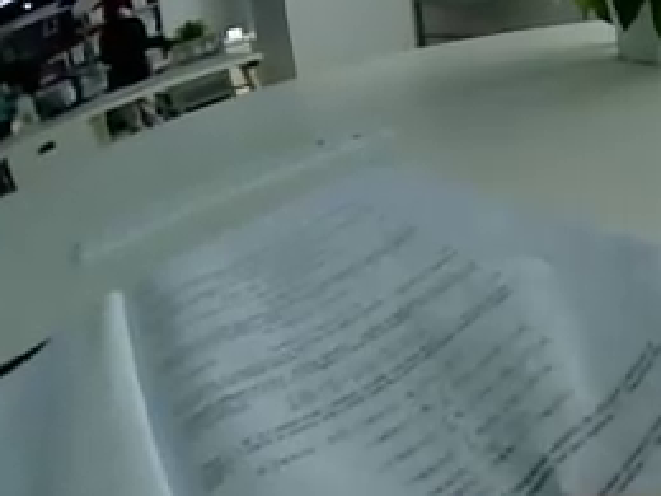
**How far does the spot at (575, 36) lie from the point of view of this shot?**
Around 930 millimetres.

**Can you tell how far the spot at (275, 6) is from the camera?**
Around 2660 millimetres.

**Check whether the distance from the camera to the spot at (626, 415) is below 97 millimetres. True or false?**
False.

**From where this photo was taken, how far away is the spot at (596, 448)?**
Around 119 millimetres.

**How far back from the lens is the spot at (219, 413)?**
Around 177 millimetres.

